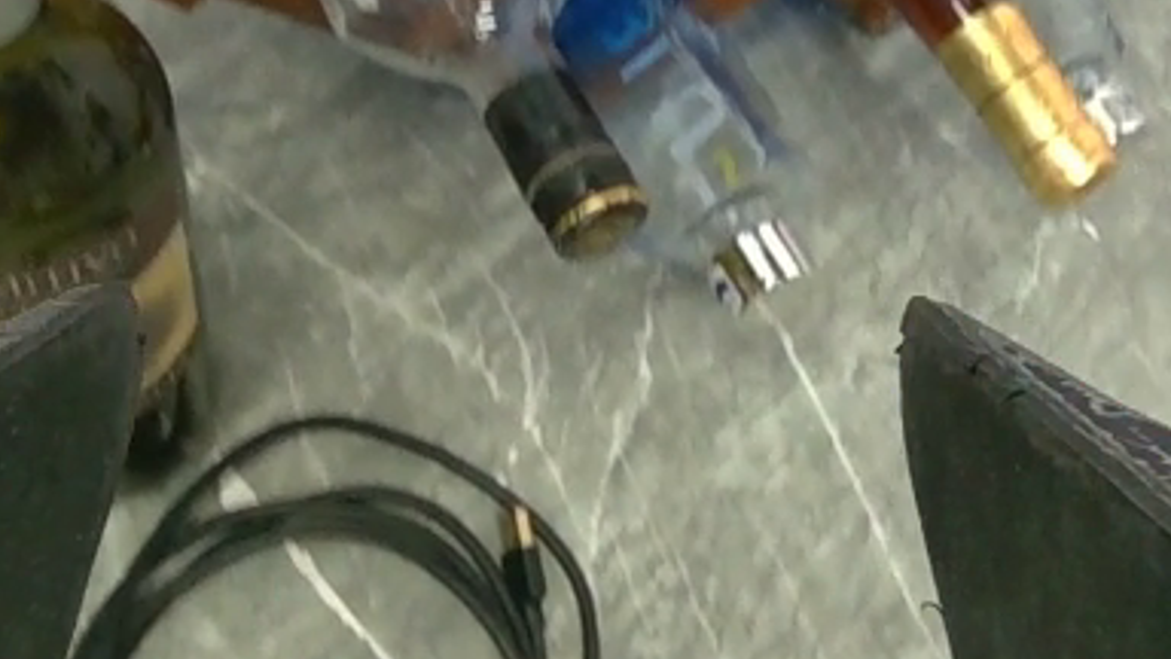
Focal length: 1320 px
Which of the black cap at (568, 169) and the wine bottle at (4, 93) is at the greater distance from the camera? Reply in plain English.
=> The black cap is further away.
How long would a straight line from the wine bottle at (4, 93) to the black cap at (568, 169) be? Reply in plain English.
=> 0.140 m or so.
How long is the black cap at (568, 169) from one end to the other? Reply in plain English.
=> 0.054 m or so.
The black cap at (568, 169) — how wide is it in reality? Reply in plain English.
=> 0.026 m or so.
